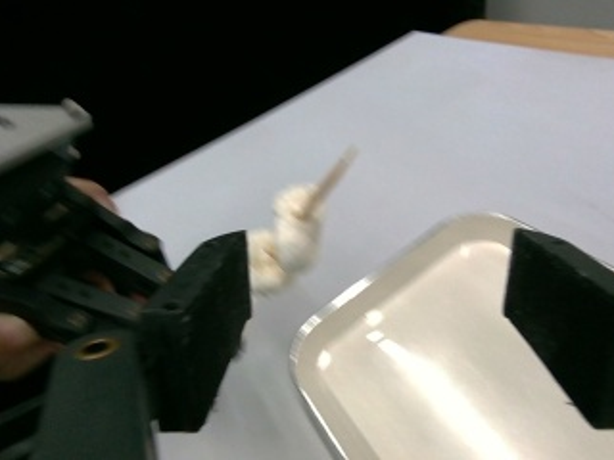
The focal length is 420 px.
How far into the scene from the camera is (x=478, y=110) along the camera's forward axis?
1.195 ft

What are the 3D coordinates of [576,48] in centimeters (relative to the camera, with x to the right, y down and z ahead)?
(28.4, -19.1, 41.3)

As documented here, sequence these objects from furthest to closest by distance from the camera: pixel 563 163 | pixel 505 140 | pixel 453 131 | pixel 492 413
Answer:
1. pixel 453 131
2. pixel 505 140
3. pixel 563 163
4. pixel 492 413

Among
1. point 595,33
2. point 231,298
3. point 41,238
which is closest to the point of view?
point 231,298

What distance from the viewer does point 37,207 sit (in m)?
0.204

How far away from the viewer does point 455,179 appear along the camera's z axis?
30.4 centimetres

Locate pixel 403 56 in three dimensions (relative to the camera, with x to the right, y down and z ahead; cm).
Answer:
(12.4, -22.2, 52.2)

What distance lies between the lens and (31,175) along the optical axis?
0.197 meters

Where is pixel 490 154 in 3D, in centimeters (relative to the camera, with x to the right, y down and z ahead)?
(14.2, -5.9, 31.1)

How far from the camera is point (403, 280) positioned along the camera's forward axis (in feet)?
0.793

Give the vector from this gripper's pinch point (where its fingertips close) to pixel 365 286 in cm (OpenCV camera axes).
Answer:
(1.5, 2.5, 12.2)

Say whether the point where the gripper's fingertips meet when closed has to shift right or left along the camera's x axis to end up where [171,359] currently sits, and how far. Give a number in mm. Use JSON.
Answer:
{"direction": "left", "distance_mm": 41}

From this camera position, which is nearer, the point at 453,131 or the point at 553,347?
the point at 553,347

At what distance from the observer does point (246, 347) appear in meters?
0.257

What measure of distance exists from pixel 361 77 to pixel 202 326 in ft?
1.633

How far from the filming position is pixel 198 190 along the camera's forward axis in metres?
0.437

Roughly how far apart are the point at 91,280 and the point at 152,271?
32 mm

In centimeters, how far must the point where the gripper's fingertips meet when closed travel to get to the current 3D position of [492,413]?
11.5

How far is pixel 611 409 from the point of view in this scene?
66mm

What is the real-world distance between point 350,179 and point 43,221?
0.222 meters

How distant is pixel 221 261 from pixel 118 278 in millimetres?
156

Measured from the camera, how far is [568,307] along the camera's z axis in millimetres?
74

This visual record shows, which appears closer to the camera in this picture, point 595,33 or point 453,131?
point 453,131

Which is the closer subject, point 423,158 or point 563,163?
point 563,163

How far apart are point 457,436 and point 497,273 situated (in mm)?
94

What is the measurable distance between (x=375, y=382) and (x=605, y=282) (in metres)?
0.156

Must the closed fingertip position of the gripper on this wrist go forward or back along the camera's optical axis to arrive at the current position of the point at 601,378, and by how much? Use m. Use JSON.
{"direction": "back", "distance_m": 0.045}
